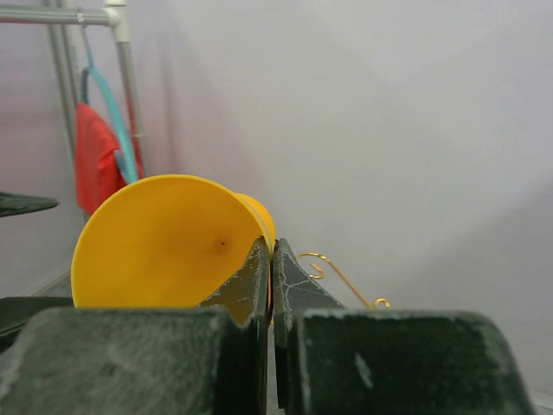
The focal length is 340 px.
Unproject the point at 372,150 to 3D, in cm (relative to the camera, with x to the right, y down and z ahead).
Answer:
(15.2, -9.0, 53.7)

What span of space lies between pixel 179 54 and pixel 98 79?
0.595 ft

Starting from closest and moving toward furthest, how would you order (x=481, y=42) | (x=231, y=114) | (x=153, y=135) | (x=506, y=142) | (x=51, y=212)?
(x=481, y=42), (x=506, y=142), (x=231, y=114), (x=153, y=135), (x=51, y=212)

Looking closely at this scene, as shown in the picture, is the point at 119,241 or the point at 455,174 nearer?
the point at 119,241

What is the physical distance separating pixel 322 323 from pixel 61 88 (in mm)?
865

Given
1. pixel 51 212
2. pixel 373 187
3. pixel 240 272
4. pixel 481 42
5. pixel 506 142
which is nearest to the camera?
pixel 240 272

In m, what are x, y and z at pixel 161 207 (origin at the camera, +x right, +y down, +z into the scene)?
(-0.053, 0.000, 0.157)

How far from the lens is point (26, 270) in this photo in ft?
2.497

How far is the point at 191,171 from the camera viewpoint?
2.265 feet

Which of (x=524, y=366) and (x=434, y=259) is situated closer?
(x=434, y=259)

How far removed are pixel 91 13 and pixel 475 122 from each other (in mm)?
560

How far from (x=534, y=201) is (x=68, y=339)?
604 millimetres

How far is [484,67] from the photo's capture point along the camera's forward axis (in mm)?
443

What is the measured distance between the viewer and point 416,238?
0.570 meters

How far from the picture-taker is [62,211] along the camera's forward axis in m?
0.808

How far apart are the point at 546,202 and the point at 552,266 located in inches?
4.30

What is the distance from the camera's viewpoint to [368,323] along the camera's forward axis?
3.4cm

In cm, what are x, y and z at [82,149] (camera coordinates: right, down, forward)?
(-36.2, -10.8, 62.8)

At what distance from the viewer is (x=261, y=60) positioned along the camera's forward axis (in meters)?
0.544

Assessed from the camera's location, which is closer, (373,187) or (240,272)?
(240,272)

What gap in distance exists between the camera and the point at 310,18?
491mm

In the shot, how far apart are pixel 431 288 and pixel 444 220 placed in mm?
138

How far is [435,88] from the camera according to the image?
47.1 centimetres
